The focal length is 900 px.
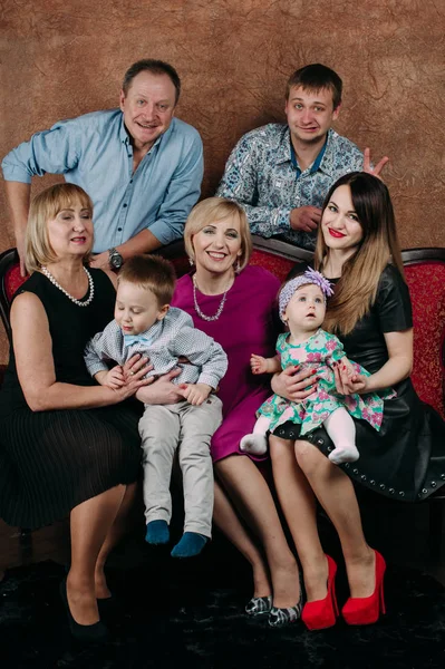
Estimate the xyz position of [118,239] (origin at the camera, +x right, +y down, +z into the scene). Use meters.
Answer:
(-0.42, -0.39, 3.65)

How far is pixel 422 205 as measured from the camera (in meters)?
4.16

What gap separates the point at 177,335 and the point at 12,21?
84.0 inches

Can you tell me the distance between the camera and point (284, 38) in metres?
4.02

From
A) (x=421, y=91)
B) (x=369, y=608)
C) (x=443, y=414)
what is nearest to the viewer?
(x=369, y=608)

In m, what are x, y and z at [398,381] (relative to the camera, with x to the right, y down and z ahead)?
(0.57, 0.15, 2.89)

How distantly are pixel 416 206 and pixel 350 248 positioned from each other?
1.29 meters

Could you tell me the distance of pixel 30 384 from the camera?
2.72 meters

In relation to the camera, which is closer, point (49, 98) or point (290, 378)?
point (290, 378)

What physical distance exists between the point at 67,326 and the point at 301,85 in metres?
1.42

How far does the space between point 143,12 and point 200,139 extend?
2.50ft

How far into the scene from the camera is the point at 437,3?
3.98 metres

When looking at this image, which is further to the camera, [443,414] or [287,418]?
[443,414]

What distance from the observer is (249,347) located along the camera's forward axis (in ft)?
10.1

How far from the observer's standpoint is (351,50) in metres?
4.02

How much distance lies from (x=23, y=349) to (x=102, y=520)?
57 centimetres

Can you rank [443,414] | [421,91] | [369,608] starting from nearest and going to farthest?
[369,608] < [443,414] < [421,91]

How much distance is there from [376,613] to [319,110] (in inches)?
75.4

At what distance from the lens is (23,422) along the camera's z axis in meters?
2.75

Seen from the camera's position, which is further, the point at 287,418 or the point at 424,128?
the point at 424,128

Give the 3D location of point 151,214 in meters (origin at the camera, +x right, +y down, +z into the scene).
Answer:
(-0.29, -0.49, 3.68)

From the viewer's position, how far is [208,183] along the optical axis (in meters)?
4.16

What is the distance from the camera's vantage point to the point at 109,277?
3098mm
